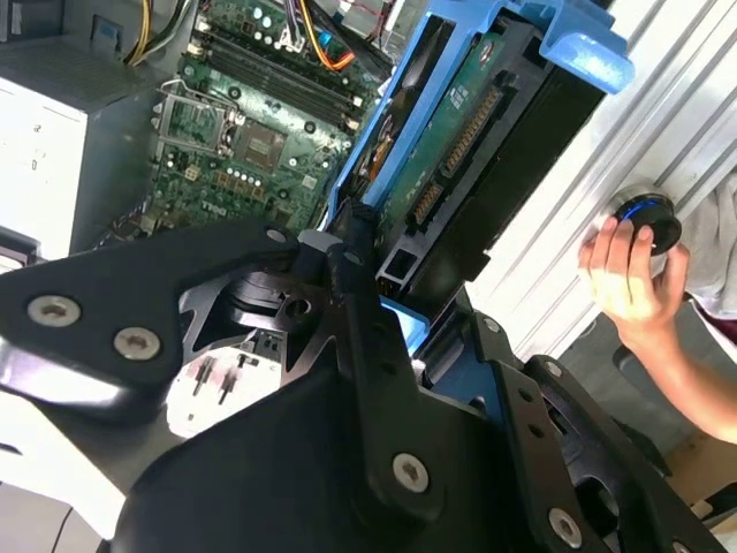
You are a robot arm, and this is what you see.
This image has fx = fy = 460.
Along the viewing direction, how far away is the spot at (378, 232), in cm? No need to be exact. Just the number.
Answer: 14
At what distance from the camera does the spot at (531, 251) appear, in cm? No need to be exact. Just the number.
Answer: 53
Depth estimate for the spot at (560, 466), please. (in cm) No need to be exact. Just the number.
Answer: 8
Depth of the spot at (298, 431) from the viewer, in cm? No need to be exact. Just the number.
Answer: 7
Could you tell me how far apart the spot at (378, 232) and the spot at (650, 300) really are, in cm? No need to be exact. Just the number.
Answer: 44
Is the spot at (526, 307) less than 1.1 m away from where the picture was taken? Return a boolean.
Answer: True
